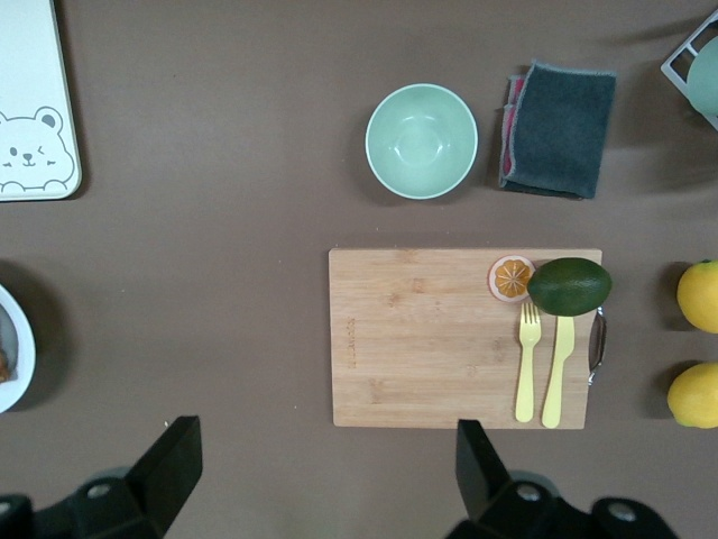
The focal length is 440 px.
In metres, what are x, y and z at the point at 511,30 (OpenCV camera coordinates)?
(0.170, -0.274, 0.490)

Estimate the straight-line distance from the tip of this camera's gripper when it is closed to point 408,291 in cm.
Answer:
38.4

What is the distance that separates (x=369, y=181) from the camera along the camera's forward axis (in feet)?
1.74

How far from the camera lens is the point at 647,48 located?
48.5cm

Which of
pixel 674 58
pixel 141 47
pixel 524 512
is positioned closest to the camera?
pixel 524 512

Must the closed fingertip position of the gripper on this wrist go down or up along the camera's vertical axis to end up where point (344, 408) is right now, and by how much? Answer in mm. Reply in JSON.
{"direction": "down", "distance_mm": 122}

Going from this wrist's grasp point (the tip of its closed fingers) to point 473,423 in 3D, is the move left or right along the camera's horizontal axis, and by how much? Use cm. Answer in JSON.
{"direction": "right", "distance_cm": 4.7}

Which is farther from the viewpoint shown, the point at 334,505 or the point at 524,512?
the point at 334,505

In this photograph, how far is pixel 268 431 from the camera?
0.60 m

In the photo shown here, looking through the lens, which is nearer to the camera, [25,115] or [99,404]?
[25,115]

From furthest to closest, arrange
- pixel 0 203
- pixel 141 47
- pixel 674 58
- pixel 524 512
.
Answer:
1. pixel 0 203
2. pixel 141 47
3. pixel 674 58
4. pixel 524 512

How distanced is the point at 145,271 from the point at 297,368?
0.24 metres

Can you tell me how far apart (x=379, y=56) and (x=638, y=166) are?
1.089 ft

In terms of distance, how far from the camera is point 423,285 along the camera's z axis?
537mm

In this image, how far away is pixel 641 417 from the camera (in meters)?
0.57

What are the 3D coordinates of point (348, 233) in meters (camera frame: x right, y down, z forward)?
(-0.017, -0.048, 0.544)

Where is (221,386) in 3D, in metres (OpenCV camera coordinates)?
(-0.192, 0.158, 0.594)

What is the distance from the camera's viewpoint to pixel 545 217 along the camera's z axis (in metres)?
0.53

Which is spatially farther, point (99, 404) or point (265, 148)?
point (99, 404)

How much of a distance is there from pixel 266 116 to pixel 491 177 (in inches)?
11.11

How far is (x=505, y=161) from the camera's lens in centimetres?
49.5

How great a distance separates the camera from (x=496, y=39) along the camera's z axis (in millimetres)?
493

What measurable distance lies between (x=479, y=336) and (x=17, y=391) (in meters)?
0.61

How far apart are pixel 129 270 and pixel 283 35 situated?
35.5 cm

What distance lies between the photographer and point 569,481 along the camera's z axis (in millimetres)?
589

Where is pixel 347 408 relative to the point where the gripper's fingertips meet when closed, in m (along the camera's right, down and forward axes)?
(-0.008, 0.122, 0.412)

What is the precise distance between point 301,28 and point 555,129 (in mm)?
316
